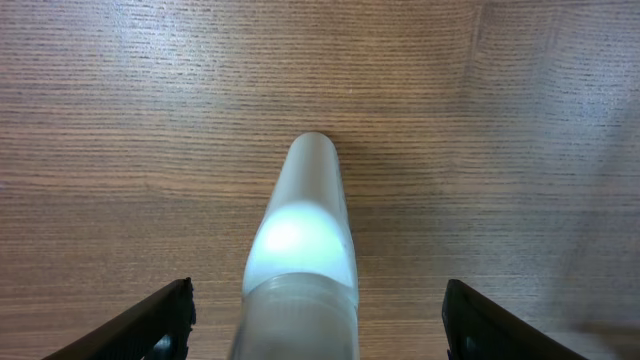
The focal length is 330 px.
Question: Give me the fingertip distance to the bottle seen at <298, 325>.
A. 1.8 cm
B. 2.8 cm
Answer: B.

